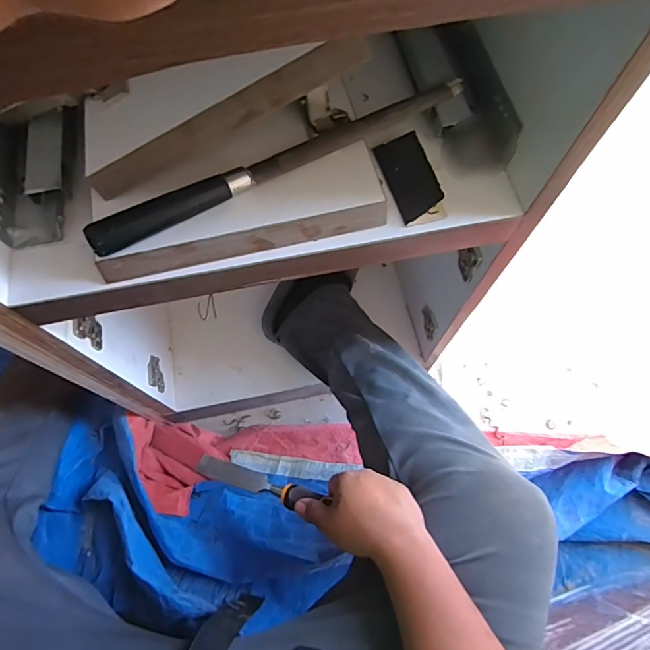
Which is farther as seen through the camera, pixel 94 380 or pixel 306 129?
pixel 94 380

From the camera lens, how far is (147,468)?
28.33 inches

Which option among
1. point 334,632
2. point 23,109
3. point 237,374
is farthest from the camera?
point 237,374

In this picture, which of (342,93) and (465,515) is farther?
(465,515)

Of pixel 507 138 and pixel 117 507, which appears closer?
pixel 507 138

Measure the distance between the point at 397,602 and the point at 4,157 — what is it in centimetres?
49.2

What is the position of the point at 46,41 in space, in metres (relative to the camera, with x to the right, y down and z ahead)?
(-0.111, -0.113, 0.177)

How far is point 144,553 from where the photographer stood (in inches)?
23.66

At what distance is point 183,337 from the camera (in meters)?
0.779

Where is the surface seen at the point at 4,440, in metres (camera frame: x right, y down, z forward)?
(-0.408, 0.147, 0.564)

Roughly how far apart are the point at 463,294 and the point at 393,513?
0.259 metres

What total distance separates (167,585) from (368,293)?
555 millimetres

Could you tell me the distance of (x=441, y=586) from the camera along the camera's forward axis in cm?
35.6

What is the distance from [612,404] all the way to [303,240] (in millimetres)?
710

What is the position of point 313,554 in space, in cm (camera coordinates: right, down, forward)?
(-1.6, 32.5, 62.7)

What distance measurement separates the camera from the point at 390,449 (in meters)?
0.511

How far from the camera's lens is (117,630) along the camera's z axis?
0.412 m

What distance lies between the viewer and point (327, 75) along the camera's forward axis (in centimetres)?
29.4

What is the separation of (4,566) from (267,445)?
14.88 inches

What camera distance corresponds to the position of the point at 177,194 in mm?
335

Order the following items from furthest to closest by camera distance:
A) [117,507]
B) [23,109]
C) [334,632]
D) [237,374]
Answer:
[237,374] → [117,507] → [334,632] → [23,109]

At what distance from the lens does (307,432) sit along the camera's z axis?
751 mm

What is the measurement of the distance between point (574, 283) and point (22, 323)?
1.015 m
